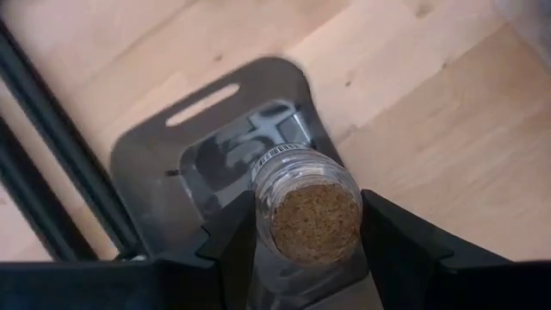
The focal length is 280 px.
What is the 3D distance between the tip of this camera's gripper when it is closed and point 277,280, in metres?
0.162

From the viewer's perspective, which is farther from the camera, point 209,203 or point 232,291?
point 209,203

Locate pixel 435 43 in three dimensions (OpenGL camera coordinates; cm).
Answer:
(13.9, 10.1, -24.4)

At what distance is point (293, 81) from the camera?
25.0cm

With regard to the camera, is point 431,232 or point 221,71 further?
point 221,71

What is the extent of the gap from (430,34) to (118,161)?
12.04 inches

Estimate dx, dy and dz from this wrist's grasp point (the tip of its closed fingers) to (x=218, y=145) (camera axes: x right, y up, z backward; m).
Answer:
(-0.064, 0.030, -0.143)

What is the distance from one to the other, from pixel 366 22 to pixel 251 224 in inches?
8.97

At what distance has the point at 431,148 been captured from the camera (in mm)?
244

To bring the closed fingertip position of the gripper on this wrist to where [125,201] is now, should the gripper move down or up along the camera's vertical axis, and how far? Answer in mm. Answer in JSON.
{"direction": "down", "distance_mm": 21}

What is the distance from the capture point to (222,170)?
251 millimetres

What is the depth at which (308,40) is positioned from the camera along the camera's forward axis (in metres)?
0.250

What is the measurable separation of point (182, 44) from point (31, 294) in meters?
0.258

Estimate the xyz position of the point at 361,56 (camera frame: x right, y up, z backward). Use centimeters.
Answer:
(7.4, 9.0, -24.7)

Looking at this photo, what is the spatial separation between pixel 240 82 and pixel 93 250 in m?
0.205

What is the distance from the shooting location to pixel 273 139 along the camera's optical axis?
0.249m

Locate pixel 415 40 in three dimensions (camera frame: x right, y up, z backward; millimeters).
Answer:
(122, 104, -245)

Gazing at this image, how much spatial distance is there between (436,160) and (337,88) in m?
0.108

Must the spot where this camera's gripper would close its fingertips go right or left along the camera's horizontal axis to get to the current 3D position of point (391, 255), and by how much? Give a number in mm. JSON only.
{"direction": "right", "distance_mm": 21}

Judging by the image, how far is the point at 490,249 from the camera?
24.1 cm

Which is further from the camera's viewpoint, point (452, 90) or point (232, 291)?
point (452, 90)

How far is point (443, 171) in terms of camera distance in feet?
0.798

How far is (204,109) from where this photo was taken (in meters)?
0.255

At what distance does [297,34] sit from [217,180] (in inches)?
5.88

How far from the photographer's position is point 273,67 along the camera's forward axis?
25.1 cm
